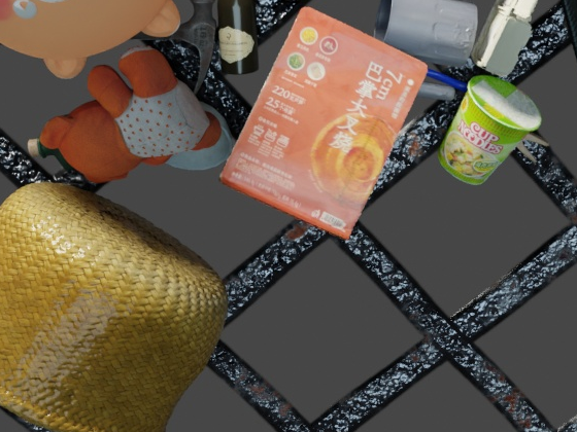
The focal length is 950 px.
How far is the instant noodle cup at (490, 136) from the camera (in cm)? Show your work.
Endpoints: (519, 89), (442, 166)
True size ~ 13.2 cm
Apparent size = sqrt((519 - 442)**2 + (166 - 89)**2) = 109 px
Distance from the camera = focal length * true size / apparent size = 950 * 13.2 / 109 = 115.0 cm
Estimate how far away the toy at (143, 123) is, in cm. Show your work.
Endpoints: (28, 142), (233, 142)
True size ~ 22.9 cm
Apparent size = 233 - 28 = 205 px
Distance from the camera = focal length * true size / apparent size = 950 * 22.9 / 205 = 106.1 cm
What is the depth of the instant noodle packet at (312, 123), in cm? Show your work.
Endpoints: (366, 33), (281, 211)
True size ~ 22.5 cm
Apparent size = sqrt((366 - 281)**2 + (211 - 33)**2) = 197 px
Distance from the camera = focal length * true size / apparent size = 950 * 22.5 / 197 = 108.5 cm
